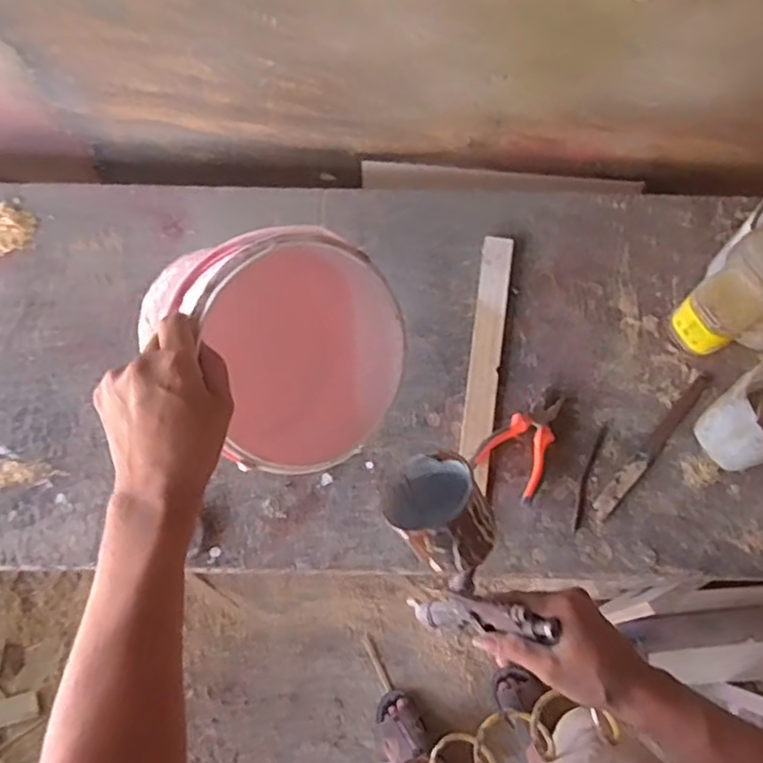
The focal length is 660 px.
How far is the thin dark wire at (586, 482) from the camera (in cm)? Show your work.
Edge pixels: (604, 421), (574, 533)
Real span across the view: about 14.7 cm
Apparent span = sqrt((604 - 574)^2 + (533 - 421)^2) = 116 px
Depth = focal length * real span / apparent span = 660 * 14.7 / 116 = 83.6 cm
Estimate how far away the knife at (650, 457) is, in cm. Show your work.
Edge pixels: (711, 375), (595, 518)
Real span across the view: about 23.7 cm
Apparent span = sqrt((711 - 595)^2 + (518 - 375)^2) = 184 px
Depth = focal length * real span / apparent span = 660 * 23.7 / 184 = 85.0 cm
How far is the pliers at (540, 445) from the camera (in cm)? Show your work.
Edge pixels: (476, 476), (562, 395)
Real span across the view: about 15.1 cm
Apparent span = sqrt((562 - 476)^2 + (476 - 395)^2) = 118 px
Depth = focal length * real span / apparent span = 660 * 15.1 / 118 = 84.5 cm
